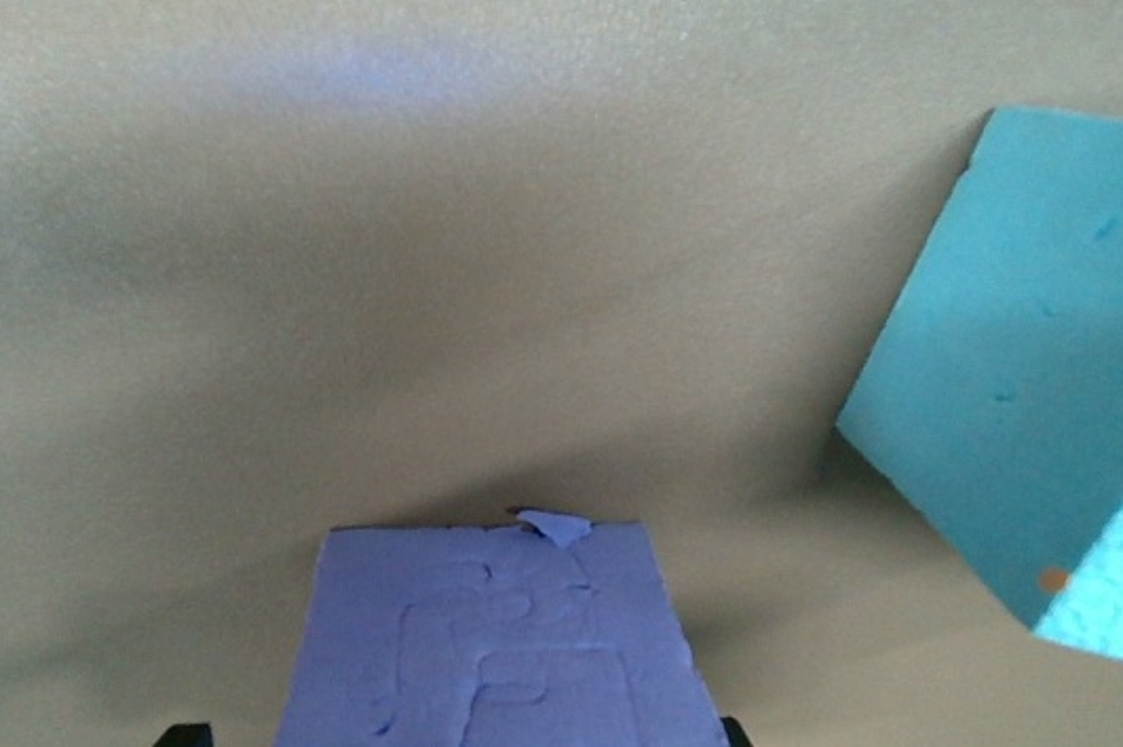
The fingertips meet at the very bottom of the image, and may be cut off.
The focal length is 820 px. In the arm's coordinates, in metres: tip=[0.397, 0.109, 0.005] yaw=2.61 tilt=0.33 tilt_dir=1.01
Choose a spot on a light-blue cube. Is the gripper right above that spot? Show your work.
Light-blue cube: at (1045, 429)
Going straight down, the gripper lands at: (460, 696)
Offset right in the image ≈ 0.076 m
Offset up in the image ≈ 0.083 m
Image right, in the arm's axes = (cos(yaw), sin(yaw)) = (cos(2.61), sin(2.61)) = (-0.862, 0.507)
Image up, in the arm's axes = (-sin(yaw), cos(yaw)) = (-0.507, -0.862)
Move = offset right × image right + offset up × image up = 0.076 × (-0.862, 0.507) + 0.083 × (-0.507, -0.862) = (-0.108, -0.033) m
Goal = tip + move = (0.397, 0.109) + (-0.108, -0.033) = (0.289, 0.076) m
Distance to move = √((-0.108)² + (-0.033)²) = 0.113 m
Lined up (within 0.02 m)? 0.113 ≥ 0.02, so no
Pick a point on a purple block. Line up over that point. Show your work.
Purple block: at (497, 718)
Going straight down, the gripper lands at: (460, 696)
Offset right in the image ≈ 0.009 m
Offset up in the image ≈ 0.041 m, ignoring height (the point only appears below the landing spot because of the viewpoint)
Image right, in the arm's axes = (cos(yaw), sin(yaw)) = (cos(2.61), sin(2.61)) = (-0.862, 0.507)
Image up, in the arm's axes = (-sin(yaw), cos(yaw)) = (-0.507, -0.862)
Move = offset right × image right + offset up × image up = 0.009 × (-0.862, 0.507) + 0.041 × (-0.507, -0.862) = (-0.029, -0.031) m
Goal = tip + move = (0.397, 0.109) + (-0.029, -0.031) = (0.368, 0.078) m
Distance to move = √((-0.029)² + (-0.031)²) = 0.042 m
Lined up before moving (within 0.02 m)? 0.042 ≥ 0.02, so no
